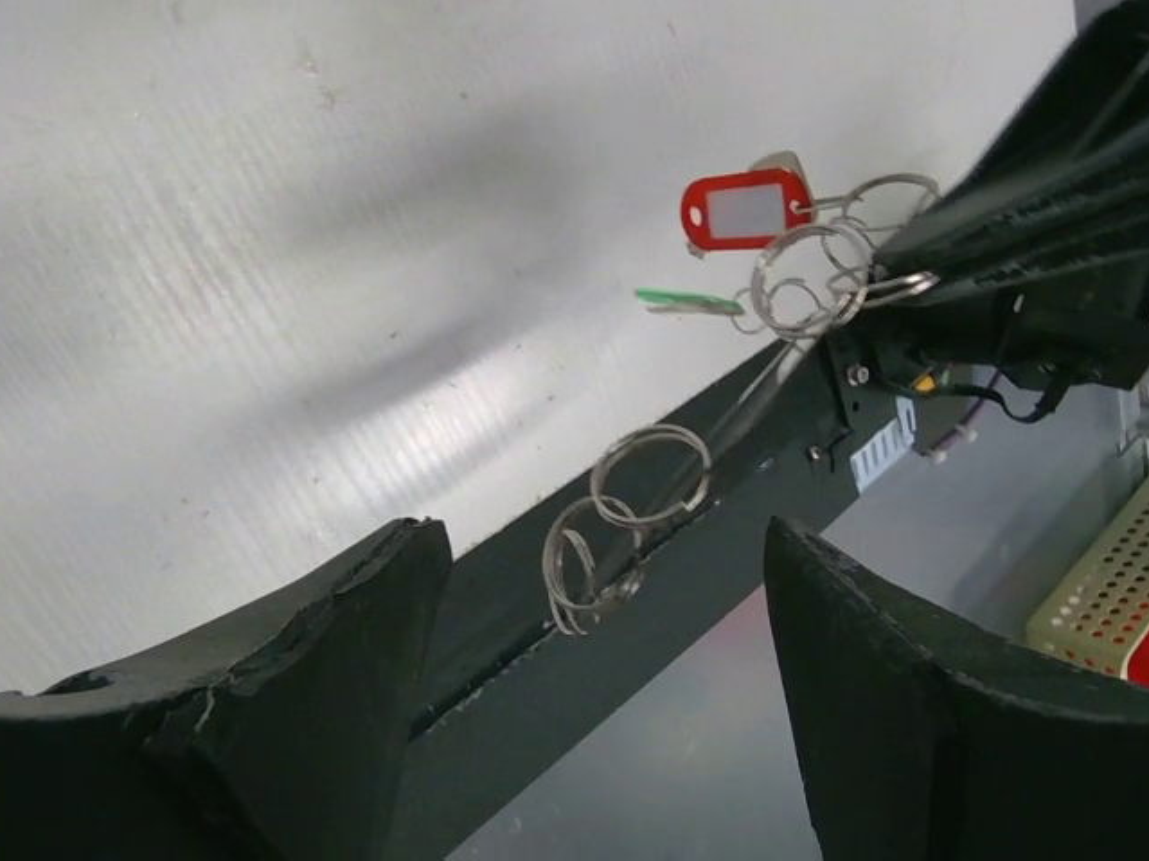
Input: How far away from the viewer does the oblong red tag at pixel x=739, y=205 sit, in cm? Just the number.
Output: 23.2
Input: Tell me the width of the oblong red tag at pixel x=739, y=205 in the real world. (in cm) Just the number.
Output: 2.2
